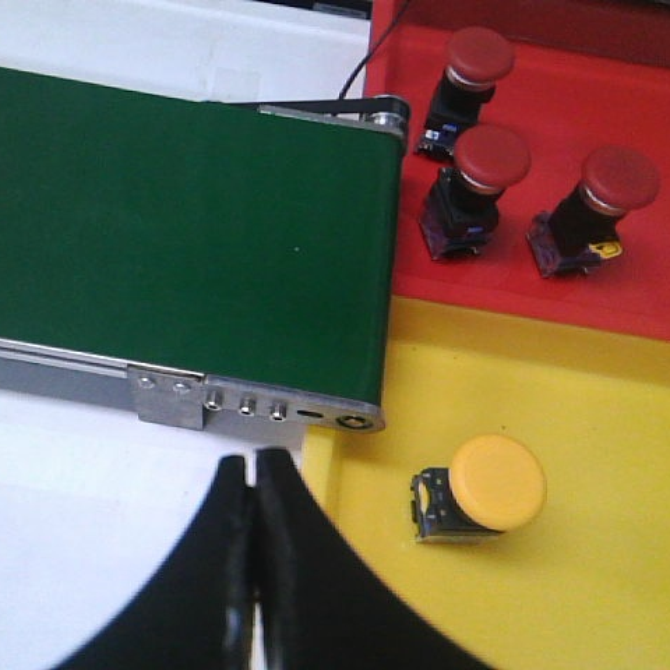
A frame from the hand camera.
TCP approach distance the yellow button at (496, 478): 135 mm
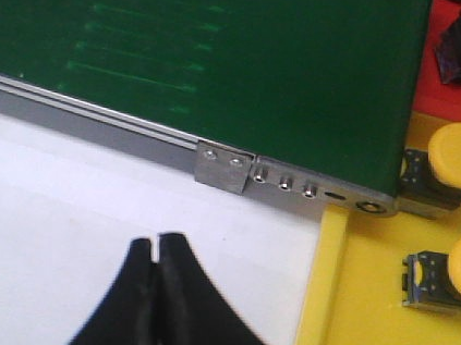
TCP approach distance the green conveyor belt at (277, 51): 225 mm
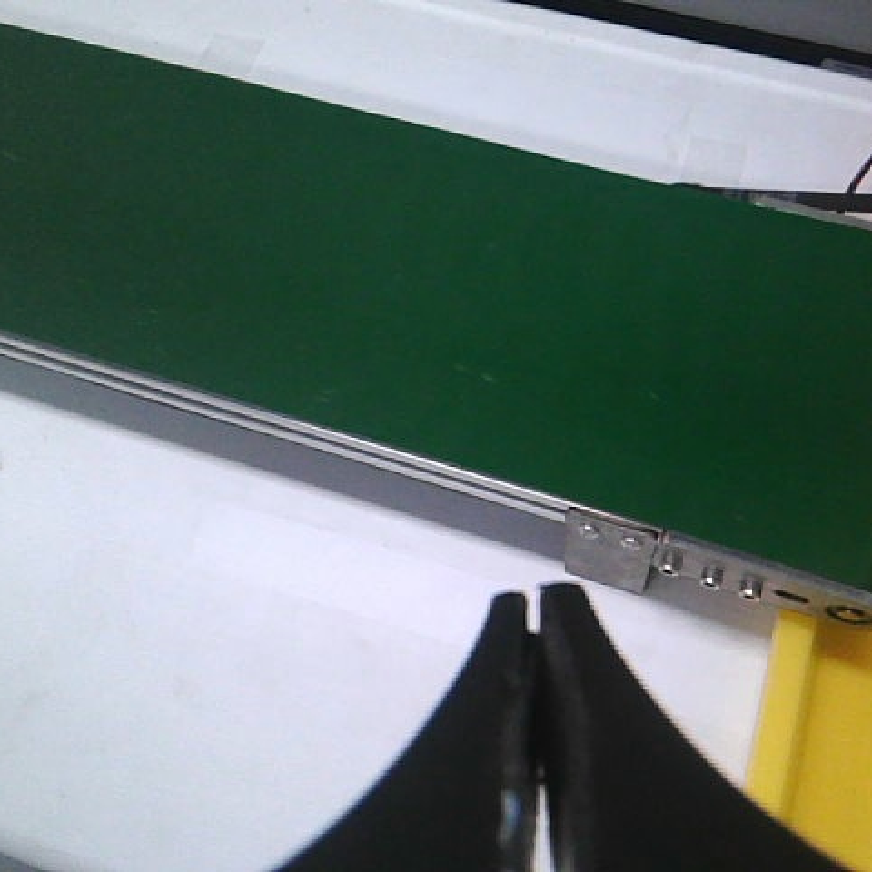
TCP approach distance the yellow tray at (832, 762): 174 mm
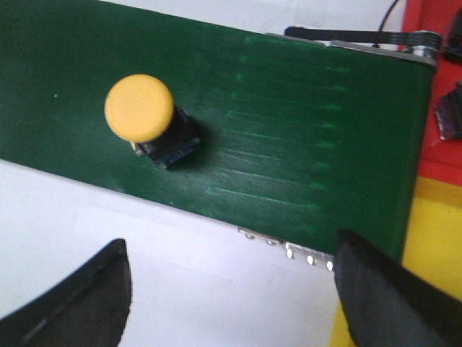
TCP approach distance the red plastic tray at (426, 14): 271 mm
